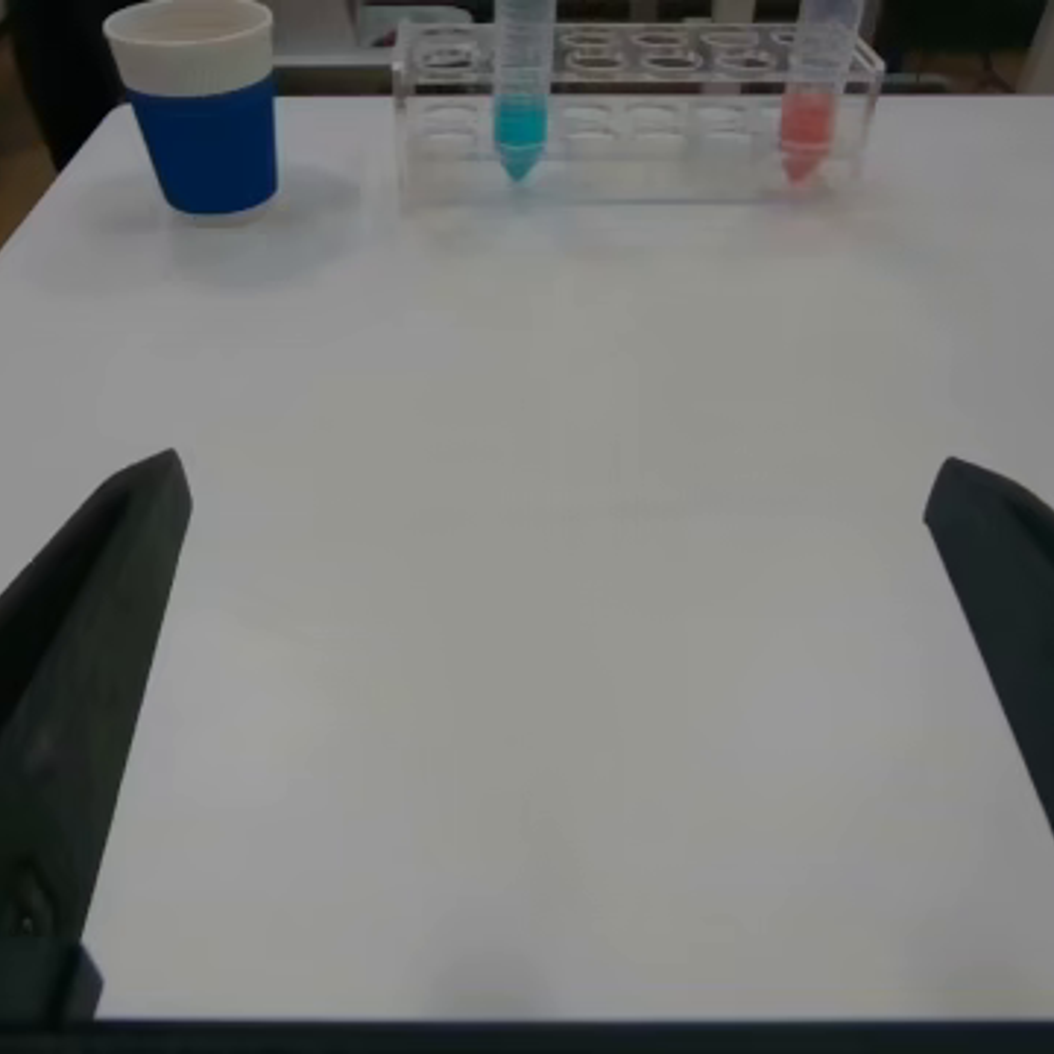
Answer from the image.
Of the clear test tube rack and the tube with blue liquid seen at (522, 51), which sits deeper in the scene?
The clear test tube rack
